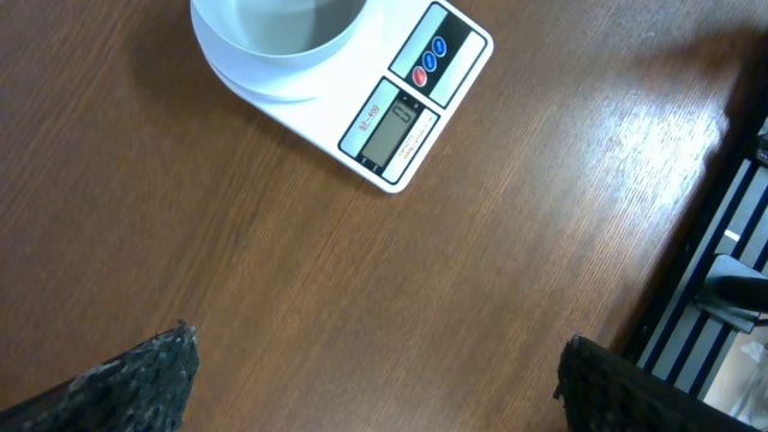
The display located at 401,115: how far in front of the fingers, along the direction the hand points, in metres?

approximately 0.24 metres

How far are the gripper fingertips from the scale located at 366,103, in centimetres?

approximately 24 centimetres

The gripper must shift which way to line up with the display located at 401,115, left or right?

right

